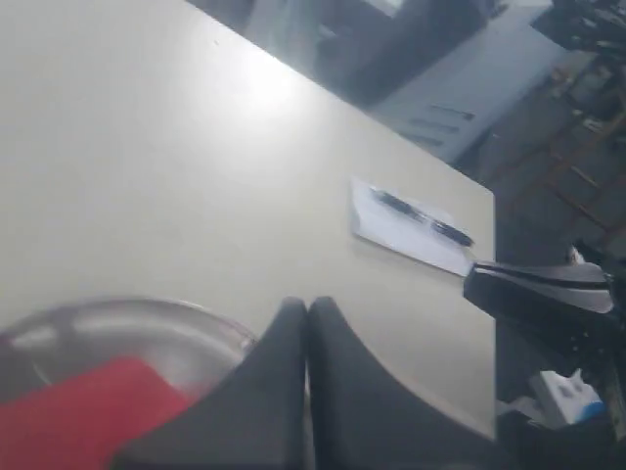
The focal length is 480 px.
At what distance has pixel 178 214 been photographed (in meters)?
0.44

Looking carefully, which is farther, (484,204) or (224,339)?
(484,204)

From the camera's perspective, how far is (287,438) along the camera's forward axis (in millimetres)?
58

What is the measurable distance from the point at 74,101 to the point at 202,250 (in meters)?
0.21

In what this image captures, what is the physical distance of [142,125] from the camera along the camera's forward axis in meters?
0.50

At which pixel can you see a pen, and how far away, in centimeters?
(399, 205), 58.6 centimeters

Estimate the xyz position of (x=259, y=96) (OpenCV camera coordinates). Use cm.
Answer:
(-6.8, -15.4, 63.5)

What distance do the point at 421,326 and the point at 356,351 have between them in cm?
40.3

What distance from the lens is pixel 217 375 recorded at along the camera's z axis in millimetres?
355

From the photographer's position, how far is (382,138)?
69.0cm

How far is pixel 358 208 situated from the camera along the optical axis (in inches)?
21.71

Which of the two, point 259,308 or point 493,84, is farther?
point 493,84

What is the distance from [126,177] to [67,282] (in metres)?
0.12

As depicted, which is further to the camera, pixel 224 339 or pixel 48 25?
pixel 48 25

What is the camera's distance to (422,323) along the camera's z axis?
1.552ft

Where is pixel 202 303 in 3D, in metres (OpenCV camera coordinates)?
(-0.087, 0.072, 0.386)

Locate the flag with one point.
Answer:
(88, 406)

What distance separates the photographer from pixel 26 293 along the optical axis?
1.101 feet

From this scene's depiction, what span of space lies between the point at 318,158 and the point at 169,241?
23.9 centimetres
